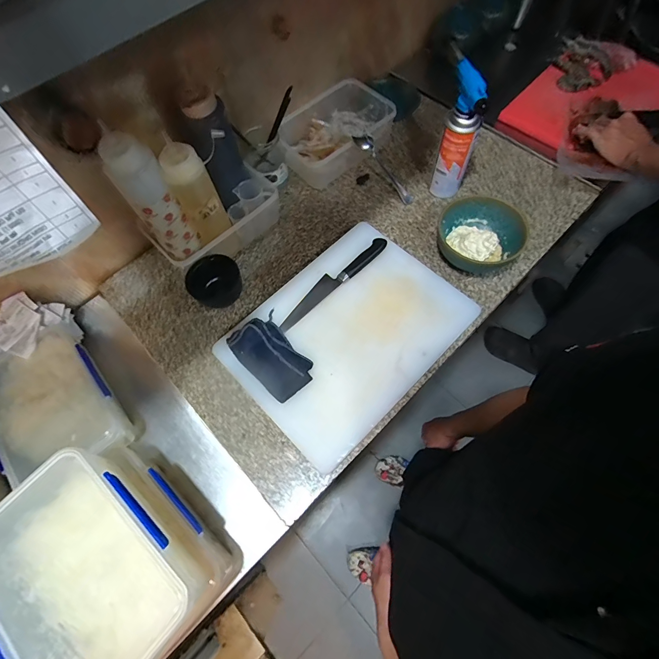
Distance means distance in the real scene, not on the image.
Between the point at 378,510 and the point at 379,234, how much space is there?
111.7 cm

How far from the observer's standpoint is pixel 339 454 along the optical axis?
0.55m

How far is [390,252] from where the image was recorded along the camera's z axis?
0.68 meters

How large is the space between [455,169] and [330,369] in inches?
18.84

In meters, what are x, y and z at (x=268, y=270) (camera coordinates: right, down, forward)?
(-0.125, -0.121, 0.712)

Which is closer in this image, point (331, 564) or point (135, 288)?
point (135, 288)

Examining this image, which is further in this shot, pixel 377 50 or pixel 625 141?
pixel 377 50

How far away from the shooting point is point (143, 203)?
0.57m

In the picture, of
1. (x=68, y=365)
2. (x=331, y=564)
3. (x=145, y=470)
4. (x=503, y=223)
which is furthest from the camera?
(x=331, y=564)

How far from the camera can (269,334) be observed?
23.97 inches

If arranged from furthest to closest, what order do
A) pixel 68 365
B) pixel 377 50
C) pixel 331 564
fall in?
pixel 331 564 → pixel 377 50 → pixel 68 365

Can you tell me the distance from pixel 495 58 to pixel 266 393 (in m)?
1.19

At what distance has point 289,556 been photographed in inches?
51.05

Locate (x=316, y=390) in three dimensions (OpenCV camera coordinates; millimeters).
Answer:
(-22, 103, 580)

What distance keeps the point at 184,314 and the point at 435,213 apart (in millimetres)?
568

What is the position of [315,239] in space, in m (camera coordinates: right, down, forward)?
(-0.030, -0.193, 0.741)

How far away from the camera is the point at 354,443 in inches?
21.71

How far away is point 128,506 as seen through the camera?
41.6 cm

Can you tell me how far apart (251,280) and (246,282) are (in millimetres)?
11

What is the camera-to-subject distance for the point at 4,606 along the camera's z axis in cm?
37.5

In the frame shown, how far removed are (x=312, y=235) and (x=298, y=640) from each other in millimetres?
1366

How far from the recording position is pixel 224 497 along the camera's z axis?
0.57m

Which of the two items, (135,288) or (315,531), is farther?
(315,531)
